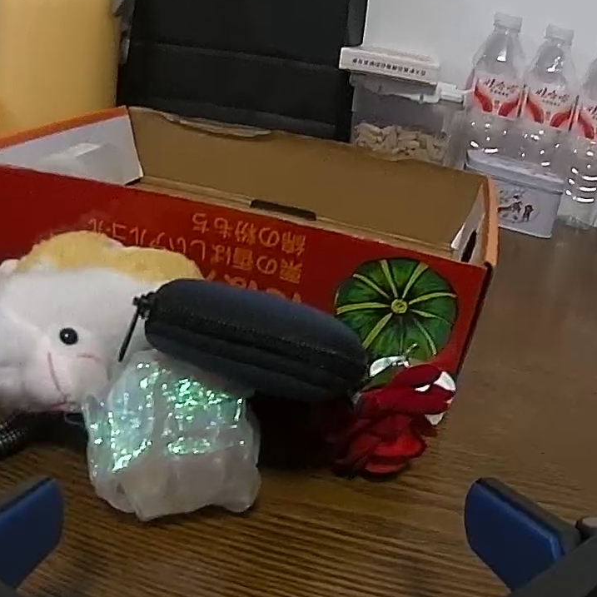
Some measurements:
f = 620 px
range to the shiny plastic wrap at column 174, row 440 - 19.1 cm
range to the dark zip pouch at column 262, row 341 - 17.9 cm
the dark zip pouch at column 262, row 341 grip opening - 2.9 cm
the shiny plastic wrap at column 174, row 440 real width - 5.5 cm
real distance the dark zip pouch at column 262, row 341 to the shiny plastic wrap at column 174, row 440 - 4.3 cm
